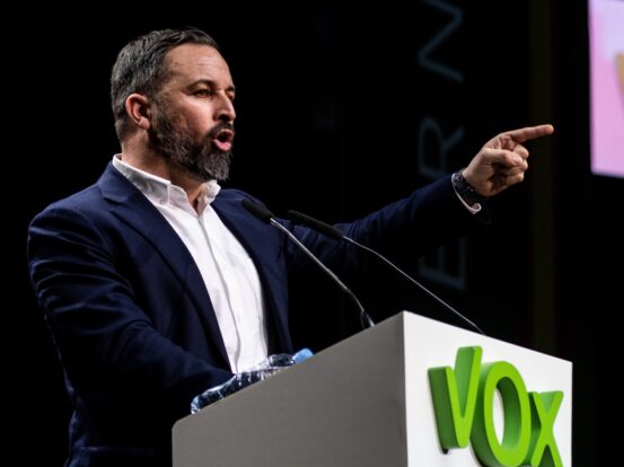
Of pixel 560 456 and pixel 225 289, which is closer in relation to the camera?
pixel 560 456

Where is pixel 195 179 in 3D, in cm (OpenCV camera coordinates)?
(-24, -11, 479)

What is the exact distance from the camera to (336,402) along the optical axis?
299cm

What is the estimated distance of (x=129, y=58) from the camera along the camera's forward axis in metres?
5.02

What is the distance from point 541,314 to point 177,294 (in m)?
3.59

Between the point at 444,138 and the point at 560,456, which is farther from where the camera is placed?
the point at 444,138

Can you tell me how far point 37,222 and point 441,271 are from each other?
10.5ft

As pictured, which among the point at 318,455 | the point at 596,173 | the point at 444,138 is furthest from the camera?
the point at 596,173

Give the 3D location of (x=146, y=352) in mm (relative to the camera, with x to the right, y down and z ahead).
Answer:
(-272, 195, 3817)

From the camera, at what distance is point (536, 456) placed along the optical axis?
3269mm

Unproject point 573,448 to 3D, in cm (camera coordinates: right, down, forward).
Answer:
(88, 72, 781)

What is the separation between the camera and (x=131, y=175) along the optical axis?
15.3 feet

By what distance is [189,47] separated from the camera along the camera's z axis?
16.1ft

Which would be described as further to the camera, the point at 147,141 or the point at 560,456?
the point at 147,141

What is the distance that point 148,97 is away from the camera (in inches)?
193

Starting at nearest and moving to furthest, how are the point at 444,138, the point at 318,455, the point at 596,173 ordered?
the point at 318,455 → the point at 444,138 → the point at 596,173

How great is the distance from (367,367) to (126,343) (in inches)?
39.9

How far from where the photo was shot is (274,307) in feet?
15.0

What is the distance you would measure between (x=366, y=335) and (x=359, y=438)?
5.1 inches

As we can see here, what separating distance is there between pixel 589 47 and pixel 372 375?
5.63 m

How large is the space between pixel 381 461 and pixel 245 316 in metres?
1.62

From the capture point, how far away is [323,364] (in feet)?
9.96

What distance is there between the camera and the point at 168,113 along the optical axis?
4805mm
